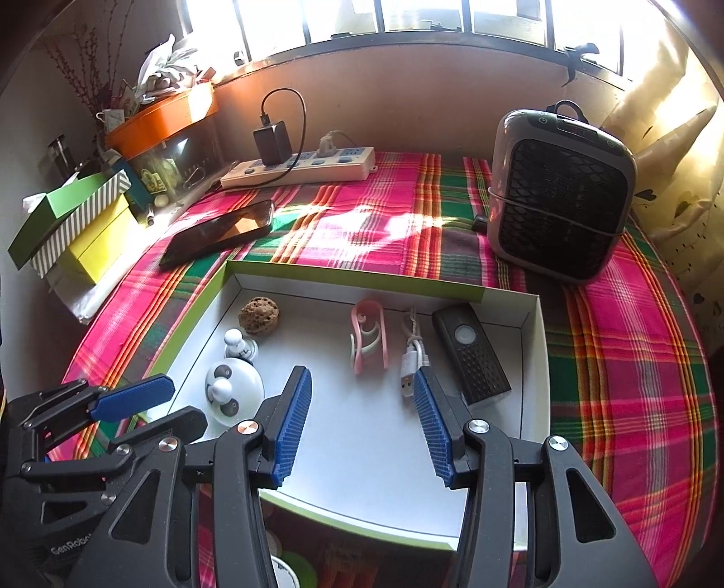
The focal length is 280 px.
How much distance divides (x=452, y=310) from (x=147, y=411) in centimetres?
21.8

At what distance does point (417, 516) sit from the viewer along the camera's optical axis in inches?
4.42

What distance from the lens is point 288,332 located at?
0.201m

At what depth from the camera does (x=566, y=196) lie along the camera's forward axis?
14.4 centimetres

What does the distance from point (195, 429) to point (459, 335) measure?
0.152 meters

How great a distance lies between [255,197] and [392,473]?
388mm

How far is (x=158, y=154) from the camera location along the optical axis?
37.2 centimetres

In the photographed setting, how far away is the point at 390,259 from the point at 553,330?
0.148 meters

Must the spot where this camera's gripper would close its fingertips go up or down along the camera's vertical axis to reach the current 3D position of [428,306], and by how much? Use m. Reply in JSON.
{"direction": "up", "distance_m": 0.034}

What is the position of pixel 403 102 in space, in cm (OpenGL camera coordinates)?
(7.3, 33.5, -37.4)

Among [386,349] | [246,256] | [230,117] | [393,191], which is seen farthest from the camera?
[230,117]

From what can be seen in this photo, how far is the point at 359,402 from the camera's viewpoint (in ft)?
0.526

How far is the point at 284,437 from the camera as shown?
7.7 centimetres

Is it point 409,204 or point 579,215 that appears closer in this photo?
point 579,215

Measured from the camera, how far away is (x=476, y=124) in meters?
0.358

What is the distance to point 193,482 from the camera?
0.198 feet

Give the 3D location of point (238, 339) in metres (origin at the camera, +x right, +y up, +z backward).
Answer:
(-0.078, -0.023, -0.165)

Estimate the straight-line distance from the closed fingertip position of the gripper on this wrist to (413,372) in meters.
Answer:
0.038

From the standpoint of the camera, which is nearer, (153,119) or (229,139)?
(153,119)

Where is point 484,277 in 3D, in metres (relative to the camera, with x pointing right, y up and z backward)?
(0.103, 0.022, -0.213)

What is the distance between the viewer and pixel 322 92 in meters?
0.395

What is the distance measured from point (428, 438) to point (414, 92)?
0.479 m

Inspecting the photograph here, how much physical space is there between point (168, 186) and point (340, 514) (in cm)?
60.2

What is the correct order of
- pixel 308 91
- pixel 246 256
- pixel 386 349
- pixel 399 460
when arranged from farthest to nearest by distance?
pixel 308 91 → pixel 246 256 → pixel 386 349 → pixel 399 460

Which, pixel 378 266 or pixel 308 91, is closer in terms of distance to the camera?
pixel 378 266

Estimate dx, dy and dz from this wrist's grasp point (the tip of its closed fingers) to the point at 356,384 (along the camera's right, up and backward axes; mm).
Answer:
(-3, -14, -39)

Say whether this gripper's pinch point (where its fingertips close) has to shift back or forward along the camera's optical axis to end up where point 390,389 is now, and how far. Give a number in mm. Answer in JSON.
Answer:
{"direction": "forward", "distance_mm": 34}
